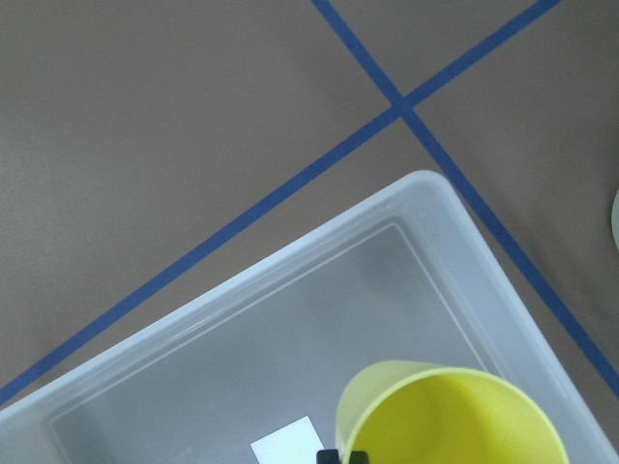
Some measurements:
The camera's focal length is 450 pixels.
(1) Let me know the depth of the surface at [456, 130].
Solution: 31.3 centimeters
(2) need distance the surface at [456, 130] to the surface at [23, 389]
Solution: 36.1 centimeters
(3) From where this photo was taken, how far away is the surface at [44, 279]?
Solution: 32.8 centimeters
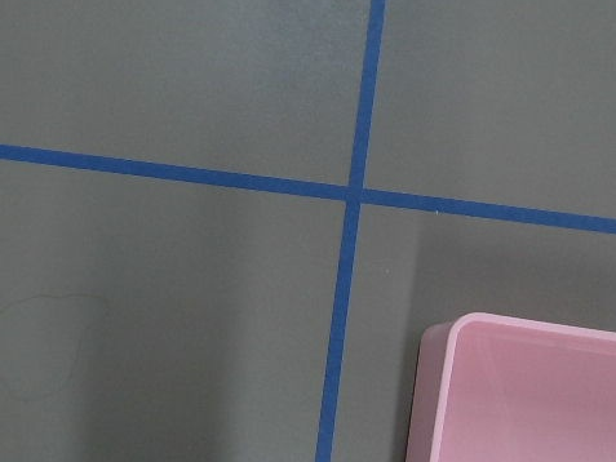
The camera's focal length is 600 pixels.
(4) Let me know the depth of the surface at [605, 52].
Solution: 42.4 centimeters
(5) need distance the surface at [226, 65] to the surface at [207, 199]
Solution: 9.4 centimeters
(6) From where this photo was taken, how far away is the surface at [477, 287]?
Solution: 40.3 centimeters
